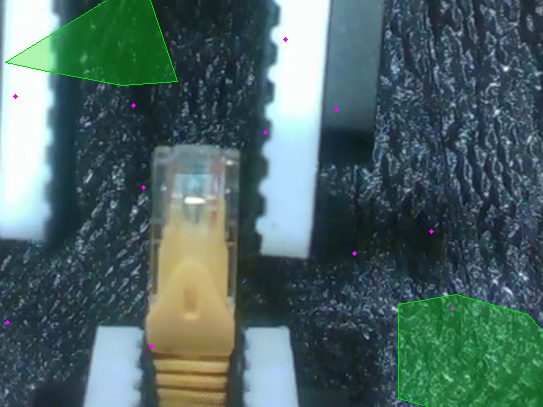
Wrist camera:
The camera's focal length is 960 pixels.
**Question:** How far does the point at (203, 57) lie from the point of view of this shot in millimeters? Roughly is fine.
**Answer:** 447 millimetres

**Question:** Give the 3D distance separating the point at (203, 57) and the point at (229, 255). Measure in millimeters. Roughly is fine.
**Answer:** 322 millimetres

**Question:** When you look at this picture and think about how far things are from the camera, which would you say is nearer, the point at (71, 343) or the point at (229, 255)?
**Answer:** The point at (229, 255)

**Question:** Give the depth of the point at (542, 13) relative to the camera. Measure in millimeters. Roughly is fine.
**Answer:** 437 millimetres

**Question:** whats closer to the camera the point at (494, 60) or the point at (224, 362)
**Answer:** The point at (224, 362)

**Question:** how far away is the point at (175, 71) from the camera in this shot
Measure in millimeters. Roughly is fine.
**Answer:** 447 millimetres

